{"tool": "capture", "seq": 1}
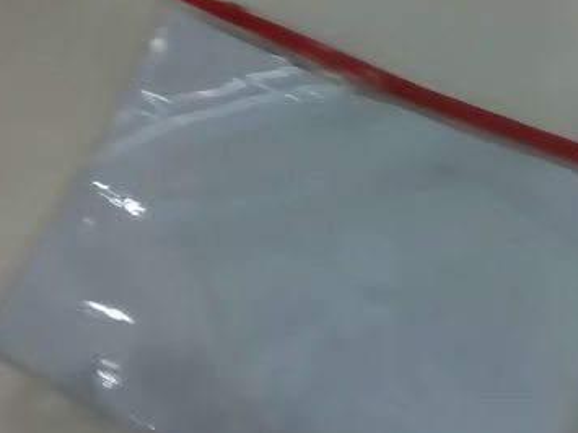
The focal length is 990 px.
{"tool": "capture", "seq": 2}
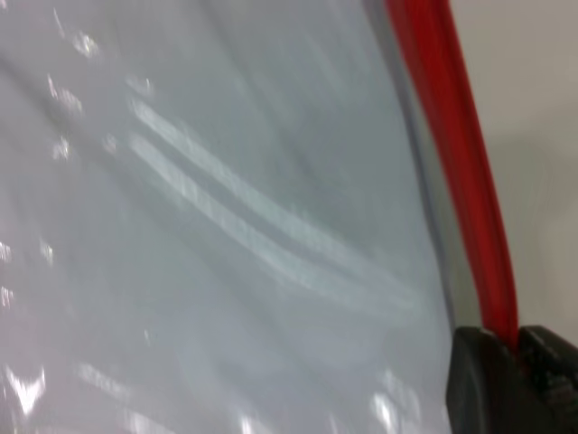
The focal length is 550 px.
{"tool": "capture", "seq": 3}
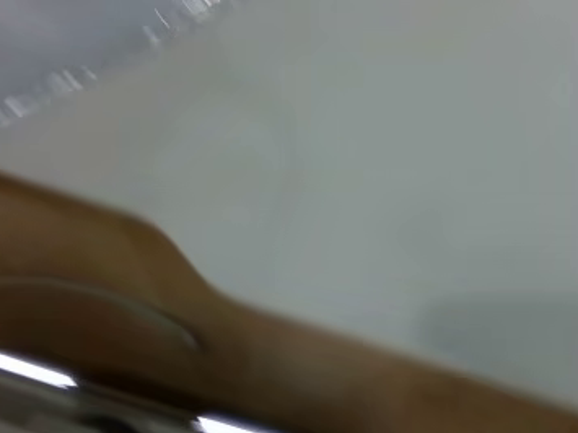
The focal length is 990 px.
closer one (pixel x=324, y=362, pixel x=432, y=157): pixel x=432, y=157
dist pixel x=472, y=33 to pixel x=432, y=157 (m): 0.067
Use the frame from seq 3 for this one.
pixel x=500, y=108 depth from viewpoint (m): 0.506
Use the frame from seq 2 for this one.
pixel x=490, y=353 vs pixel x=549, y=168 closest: pixel x=490, y=353
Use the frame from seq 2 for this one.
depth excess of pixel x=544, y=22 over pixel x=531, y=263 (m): 0.031
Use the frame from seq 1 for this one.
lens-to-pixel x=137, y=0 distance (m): 0.609
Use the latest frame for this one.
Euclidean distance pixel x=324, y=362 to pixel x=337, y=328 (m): 0.888
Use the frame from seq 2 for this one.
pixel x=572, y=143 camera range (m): 0.173
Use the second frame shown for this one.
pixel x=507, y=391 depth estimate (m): 0.096
